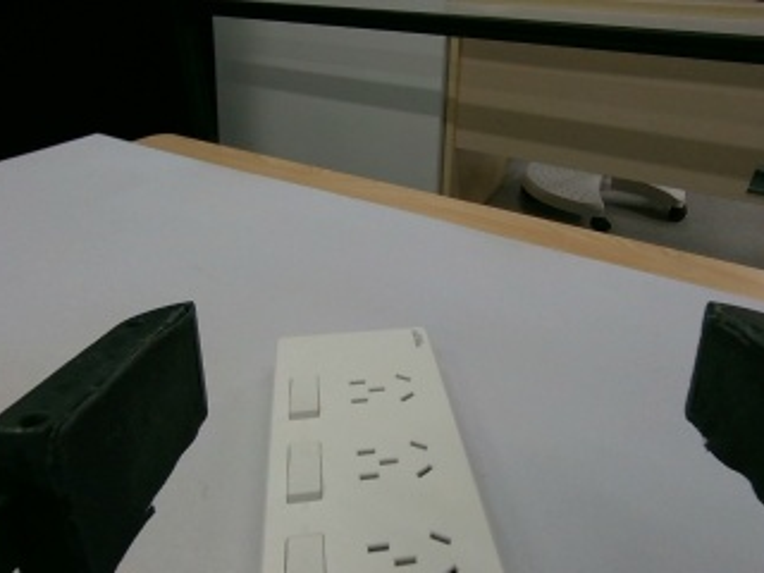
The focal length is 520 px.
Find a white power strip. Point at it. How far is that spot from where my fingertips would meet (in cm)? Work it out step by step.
Where the fingertips would meet: pixel (438, 316), depth ≈ 11.2 cm
White power strip: pixel (371, 502), depth ≈ 20.4 cm
Forward = object depth - fingertip depth = 20.4 - 11.2 = 9.2 cm
Right of the fingertips ≈ -1.9 cm
Down from the fingertips ≈ 7.9 cm
Straight-line distance = √(forward² + right² + down²) = √(9.2² + (-1.9)² + 7.9²) = 12.3 cm
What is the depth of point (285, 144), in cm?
184.0
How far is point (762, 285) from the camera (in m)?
0.428
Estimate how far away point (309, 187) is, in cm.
58.2
